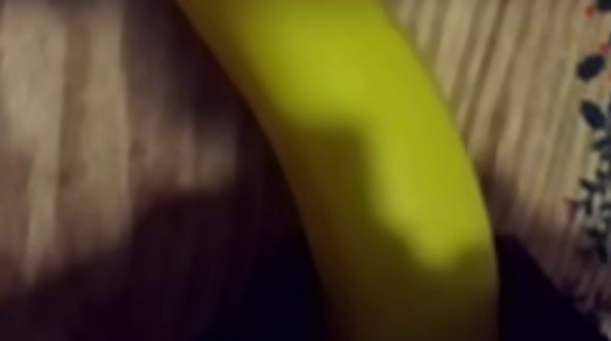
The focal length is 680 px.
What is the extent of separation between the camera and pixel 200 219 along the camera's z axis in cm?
13.0

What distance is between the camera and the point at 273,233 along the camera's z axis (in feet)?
0.44

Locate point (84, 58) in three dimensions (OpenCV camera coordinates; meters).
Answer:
(-0.041, -0.020, 0.121)

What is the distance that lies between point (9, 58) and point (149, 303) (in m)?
0.05

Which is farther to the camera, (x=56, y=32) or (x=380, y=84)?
(x=56, y=32)

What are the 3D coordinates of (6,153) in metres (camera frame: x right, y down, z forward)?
(-0.057, -0.003, 0.120)

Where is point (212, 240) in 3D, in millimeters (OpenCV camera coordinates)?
(-18, 13, 131)

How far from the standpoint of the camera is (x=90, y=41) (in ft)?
0.39

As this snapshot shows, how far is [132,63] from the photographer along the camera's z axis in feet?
0.40

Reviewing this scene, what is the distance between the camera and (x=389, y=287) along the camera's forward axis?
10.0cm

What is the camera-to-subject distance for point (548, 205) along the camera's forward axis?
0.14 meters

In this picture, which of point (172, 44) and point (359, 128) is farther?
point (172, 44)

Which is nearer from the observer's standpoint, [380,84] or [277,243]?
[380,84]

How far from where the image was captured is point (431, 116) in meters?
0.10

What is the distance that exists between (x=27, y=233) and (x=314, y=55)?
0.07 m

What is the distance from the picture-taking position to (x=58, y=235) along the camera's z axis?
12.5 centimetres

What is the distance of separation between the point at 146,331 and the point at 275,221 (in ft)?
0.11

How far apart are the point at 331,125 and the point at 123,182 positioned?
4.8 centimetres

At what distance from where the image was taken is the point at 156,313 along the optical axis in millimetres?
132

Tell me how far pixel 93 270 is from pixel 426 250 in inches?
2.61
